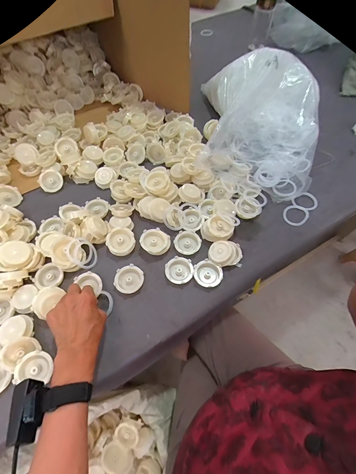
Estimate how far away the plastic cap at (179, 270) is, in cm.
49.4
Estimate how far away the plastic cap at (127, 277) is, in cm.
48.5
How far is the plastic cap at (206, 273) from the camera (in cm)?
49.0
